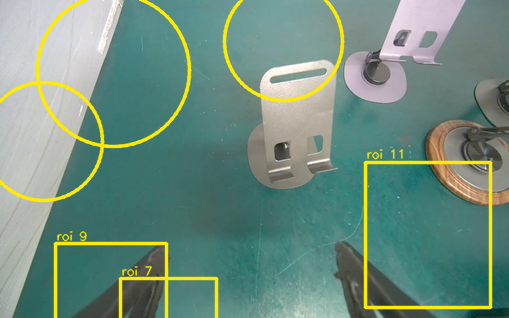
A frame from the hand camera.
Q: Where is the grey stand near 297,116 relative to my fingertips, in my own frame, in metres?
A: right: 0.038, up: 0.050, forward: 0.076
